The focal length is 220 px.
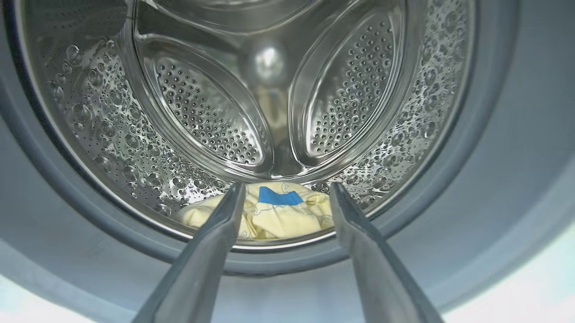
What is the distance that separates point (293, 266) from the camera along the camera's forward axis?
19.2 cm

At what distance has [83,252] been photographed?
0.144 meters

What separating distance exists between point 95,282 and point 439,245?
0.735 feet

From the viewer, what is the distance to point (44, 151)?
0.152 metres

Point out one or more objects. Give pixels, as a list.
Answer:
- steel drum (201, 111)

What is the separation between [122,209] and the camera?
19.7 centimetres

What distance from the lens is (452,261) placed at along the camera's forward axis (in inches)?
4.69

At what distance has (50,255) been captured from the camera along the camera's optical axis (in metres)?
0.130

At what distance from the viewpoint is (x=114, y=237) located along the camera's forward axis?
173mm

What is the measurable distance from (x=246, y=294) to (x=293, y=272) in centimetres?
4.2

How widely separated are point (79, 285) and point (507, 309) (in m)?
0.270

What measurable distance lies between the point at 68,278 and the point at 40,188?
0.202 ft

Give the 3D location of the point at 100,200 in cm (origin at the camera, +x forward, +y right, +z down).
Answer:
(18.3, -15.7, 3.9)

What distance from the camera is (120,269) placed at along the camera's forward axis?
155 millimetres

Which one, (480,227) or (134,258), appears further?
(134,258)

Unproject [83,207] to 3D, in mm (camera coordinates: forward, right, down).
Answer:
(167, -158, 41)

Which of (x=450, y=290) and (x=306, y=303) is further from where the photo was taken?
(x=306, y=303)
